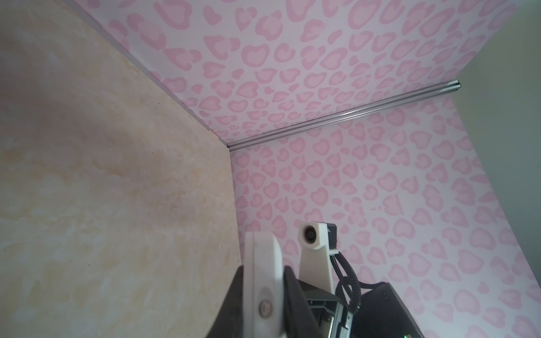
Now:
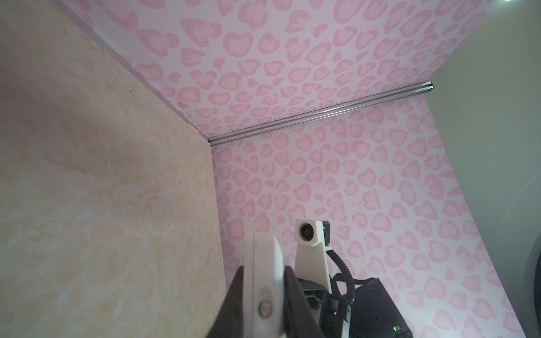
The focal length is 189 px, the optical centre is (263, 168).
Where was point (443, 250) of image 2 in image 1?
[475, 260]
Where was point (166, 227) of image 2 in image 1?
[189, 227]
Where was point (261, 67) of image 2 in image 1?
[277, 75]
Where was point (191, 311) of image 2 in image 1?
[211, 307]
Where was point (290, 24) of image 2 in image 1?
[305, 33]
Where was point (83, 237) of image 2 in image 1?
[121, 232]
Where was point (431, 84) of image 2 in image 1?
[458, 82]
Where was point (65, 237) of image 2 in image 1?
[107, 231]
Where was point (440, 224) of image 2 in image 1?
[471, 231]
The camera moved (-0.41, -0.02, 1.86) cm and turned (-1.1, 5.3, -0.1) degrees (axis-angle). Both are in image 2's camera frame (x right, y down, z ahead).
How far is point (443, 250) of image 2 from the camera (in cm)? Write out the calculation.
Match in image 1: (475, 260)
Lens distortion: small, but non-square pixels can throw off triangulation
Estimated depth ≈ 68.8 cm
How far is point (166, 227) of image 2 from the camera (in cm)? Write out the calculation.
Match in image 1: (189, 227)
Lens distortion: small
Corrected for the turn = (189, 227) rotated by (1.1, -5.3, 0.1) degrees = (168, 225)
Shift in x = 168 − 166 = 2 px, too small to triangulate
Estimated depth ≈ 43.2 cm
